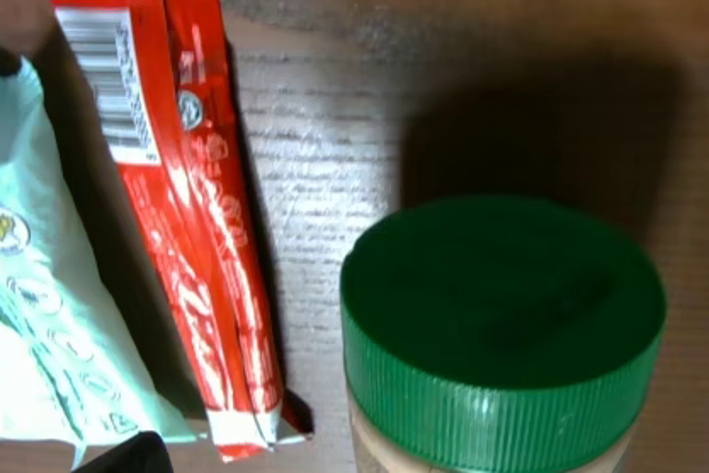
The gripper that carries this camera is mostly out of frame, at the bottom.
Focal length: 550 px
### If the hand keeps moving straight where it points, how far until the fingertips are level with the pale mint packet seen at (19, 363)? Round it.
around 6 cm

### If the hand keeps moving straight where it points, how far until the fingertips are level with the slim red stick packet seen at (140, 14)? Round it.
around 5 cm

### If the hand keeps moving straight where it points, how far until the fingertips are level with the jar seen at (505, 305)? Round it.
around 2 cm

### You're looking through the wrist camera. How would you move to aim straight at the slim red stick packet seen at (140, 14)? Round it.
6 cm to the left; 7 cm up

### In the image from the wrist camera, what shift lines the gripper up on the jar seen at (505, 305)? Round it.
1 cm to the right; 2 cm up

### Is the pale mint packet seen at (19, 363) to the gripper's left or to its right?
left

